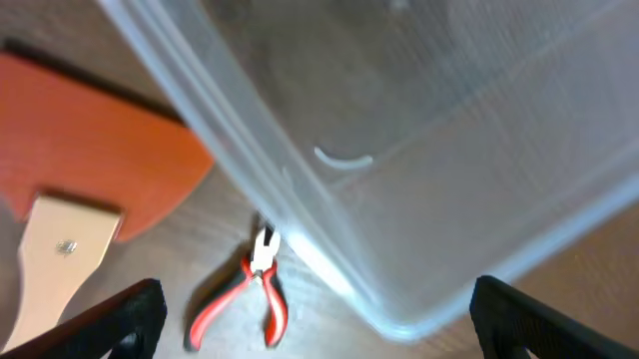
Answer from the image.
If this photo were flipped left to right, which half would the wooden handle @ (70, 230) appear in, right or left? right
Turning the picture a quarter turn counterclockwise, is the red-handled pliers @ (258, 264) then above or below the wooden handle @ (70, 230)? above
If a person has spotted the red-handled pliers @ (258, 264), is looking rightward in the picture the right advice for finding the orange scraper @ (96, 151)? no
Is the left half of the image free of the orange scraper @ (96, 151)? no
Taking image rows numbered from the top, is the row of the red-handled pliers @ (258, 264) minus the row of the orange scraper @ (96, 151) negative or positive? positive
